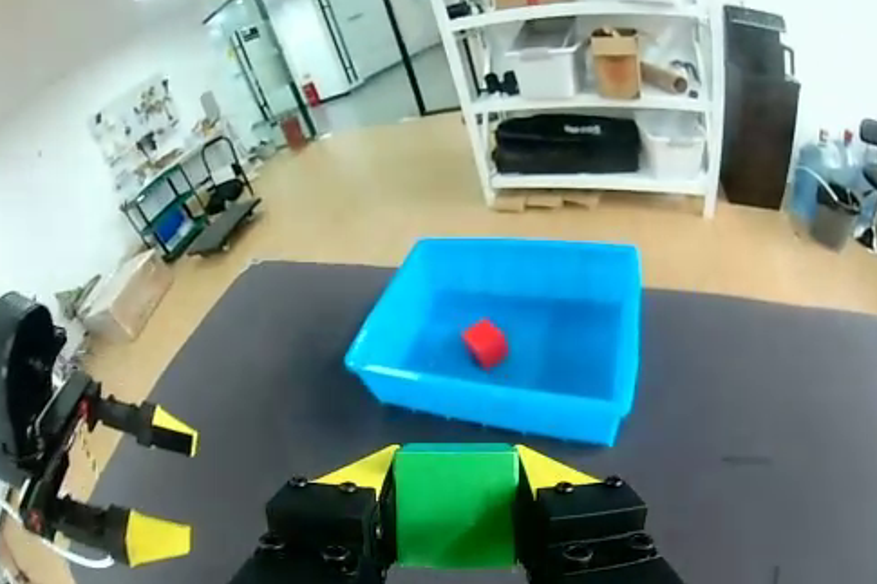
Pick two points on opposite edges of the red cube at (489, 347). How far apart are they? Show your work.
Actual span: about 4.1 cm
Endpoints: (474, 324), (499, 362)
Span in pixels = sqrt((499 - 474)^2 + (362 - 324)^2) = 45 px
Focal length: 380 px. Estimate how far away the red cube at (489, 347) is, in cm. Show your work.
Depth = focal length * actual span / span in pixels = 380 * 4.1 / 45 = 34.6 cm
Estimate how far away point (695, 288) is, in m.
1.245
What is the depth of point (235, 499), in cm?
30.3
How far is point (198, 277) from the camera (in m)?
2.274
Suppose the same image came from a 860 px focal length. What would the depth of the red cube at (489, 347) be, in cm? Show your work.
Depth = focal length * actual span / span in pixels = 860 * 4.1 / 45 = 78.4 cm
